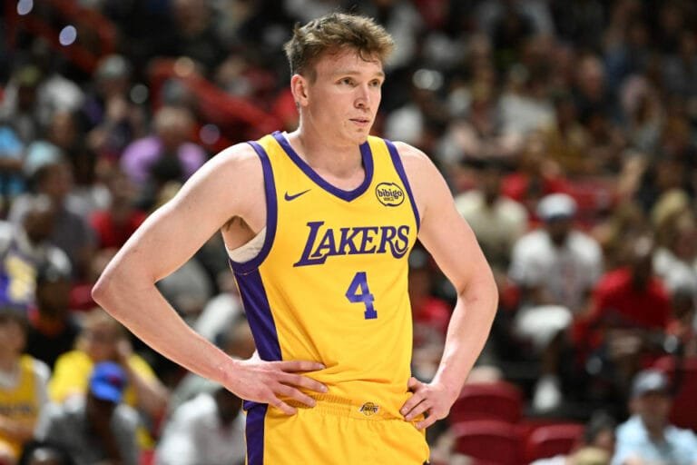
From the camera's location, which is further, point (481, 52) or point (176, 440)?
point (481, 52)

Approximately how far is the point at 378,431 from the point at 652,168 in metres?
18.8

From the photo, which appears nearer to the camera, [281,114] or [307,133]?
[307,133]

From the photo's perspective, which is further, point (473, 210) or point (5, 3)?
point (5, 3)

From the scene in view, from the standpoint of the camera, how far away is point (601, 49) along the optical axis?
31.7 meters

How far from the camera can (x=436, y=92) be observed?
2784 cm

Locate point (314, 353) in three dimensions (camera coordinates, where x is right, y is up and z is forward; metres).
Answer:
(-0.10, -0.35, 7.26)

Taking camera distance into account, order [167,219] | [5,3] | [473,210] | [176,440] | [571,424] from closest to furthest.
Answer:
[167,219] < [176,440] < [571,424] < [473,210] < [5,3]

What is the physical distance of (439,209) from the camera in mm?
7898

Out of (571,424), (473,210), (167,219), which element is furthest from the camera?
(473,210)

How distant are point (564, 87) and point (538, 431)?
507 inches

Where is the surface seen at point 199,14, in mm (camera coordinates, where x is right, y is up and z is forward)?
(-1601, 2332, 26859)

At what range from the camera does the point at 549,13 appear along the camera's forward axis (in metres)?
32.5

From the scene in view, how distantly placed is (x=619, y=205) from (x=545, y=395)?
6.31m

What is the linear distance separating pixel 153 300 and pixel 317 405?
1.86 ft

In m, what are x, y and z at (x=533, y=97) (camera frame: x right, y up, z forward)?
(2.07, 1.51, 28.09)

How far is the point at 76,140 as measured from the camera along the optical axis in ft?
70.6

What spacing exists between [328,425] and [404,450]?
0.99 feet

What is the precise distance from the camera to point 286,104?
25.5 meters

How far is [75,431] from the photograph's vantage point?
14.6 metres

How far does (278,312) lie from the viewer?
7.30m

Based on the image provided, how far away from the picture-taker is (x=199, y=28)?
27.0 m

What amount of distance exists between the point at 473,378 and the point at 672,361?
4.90ft
